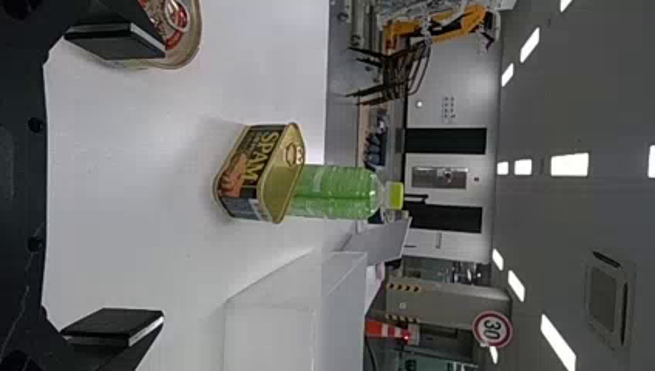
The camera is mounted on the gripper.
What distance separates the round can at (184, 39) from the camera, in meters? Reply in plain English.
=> Along the camera's viewing axis, the round can at (184, 39) is 0.21 m out.
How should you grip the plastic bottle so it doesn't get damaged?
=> Close the jaws gently around the middle of its body, since thin plastic can dent if squeezed hard.
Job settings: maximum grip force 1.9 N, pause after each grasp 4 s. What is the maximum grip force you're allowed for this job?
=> 1.9 N
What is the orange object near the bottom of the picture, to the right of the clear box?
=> A traffic cone
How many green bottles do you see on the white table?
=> There is one green bottle on the table.
